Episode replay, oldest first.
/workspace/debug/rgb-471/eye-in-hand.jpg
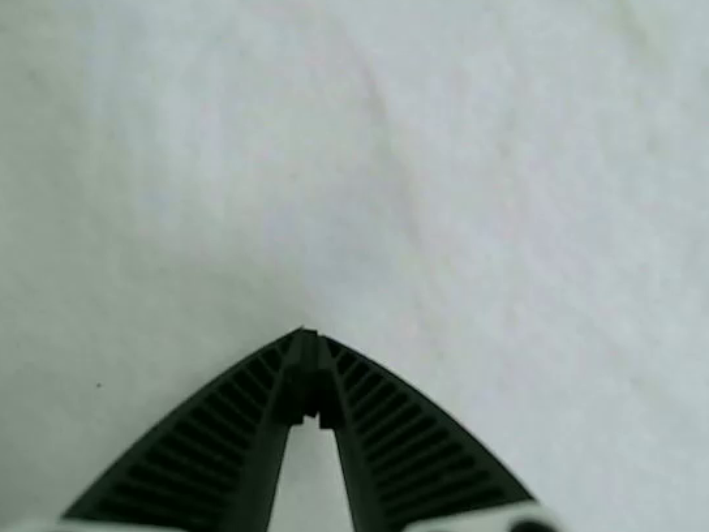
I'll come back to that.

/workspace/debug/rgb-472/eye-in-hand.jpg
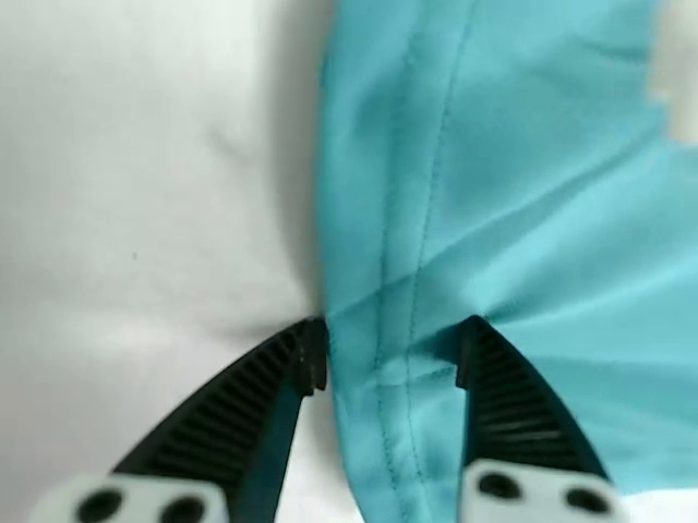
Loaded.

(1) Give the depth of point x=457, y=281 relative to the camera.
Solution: about 12.0 cm
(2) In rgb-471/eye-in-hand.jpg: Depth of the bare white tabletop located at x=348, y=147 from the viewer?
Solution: about 13.0 cm
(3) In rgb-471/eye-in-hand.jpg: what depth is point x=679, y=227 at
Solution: about 12.5 cm
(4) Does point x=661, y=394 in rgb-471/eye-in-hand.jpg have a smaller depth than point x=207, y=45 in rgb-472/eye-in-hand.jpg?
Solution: no
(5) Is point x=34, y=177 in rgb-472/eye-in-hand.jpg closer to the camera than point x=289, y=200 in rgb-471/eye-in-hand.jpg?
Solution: yes
